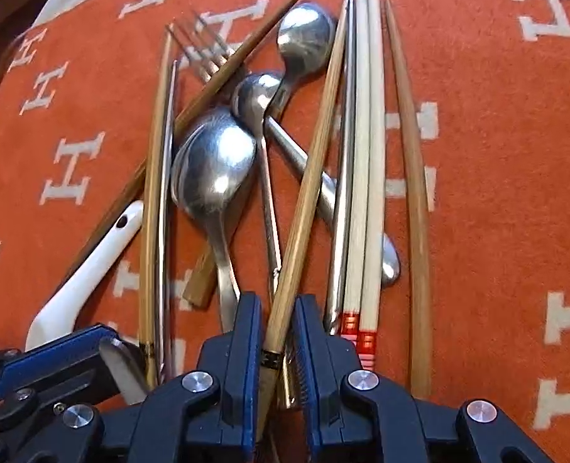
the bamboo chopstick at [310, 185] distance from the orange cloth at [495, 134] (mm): 72
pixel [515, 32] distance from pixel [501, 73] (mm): 27
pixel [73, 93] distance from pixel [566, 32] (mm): 296
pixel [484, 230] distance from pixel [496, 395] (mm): 55
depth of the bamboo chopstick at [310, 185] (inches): 5.3
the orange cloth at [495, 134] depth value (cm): 12.4
